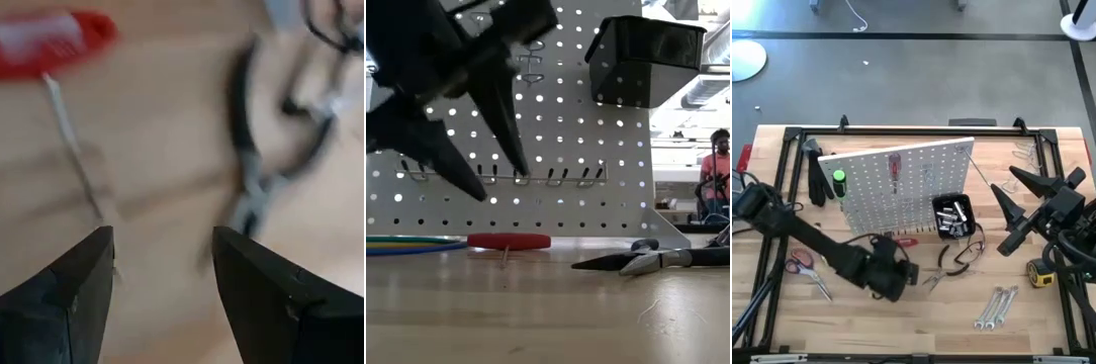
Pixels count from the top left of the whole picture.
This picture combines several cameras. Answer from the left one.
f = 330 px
Along where the gripper points, the separation between its tips and the red-handled screwdriver near (30, 46) is 0.054 m.
In this image, the red-handled screwdriver near (30, 46) sits on the gripper's left.
